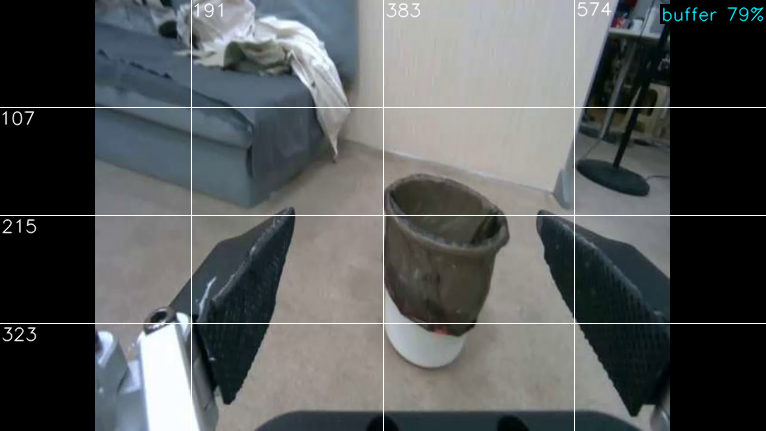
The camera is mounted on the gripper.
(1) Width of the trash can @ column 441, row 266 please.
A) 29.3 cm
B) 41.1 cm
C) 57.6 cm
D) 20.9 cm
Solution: D)
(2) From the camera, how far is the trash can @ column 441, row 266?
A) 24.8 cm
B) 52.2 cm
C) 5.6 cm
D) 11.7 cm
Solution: B)
